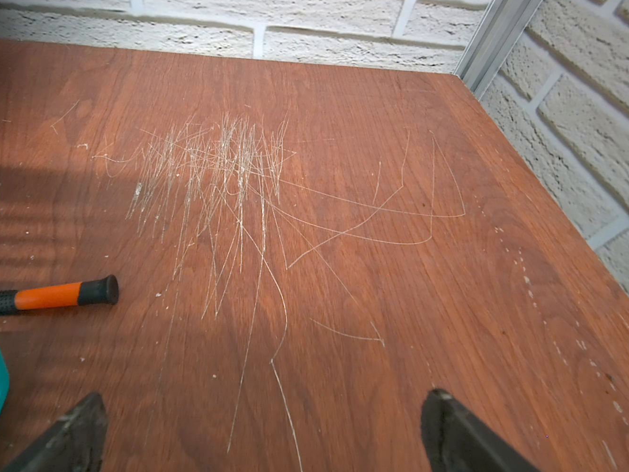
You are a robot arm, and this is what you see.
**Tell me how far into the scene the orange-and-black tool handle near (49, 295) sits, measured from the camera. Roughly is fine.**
149 mm.

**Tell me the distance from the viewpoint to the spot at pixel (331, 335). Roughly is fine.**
187 mm.

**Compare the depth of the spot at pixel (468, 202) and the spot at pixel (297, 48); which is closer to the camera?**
The spot at pixel (468, 202).

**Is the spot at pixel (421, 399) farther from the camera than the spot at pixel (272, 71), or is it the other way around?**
The spot at pixel (272, 71).

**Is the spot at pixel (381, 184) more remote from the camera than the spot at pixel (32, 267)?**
Yep.

